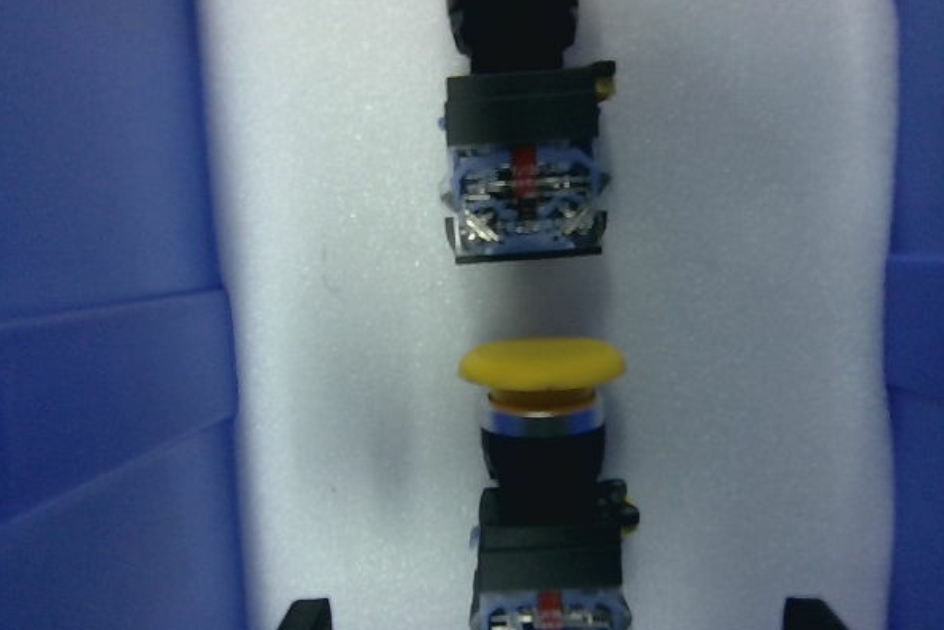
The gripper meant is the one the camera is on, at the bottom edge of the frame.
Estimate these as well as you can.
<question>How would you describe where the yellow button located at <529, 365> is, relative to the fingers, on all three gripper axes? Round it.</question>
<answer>0 inches to the left, 2 inches up and 0 inches forward.</answer>
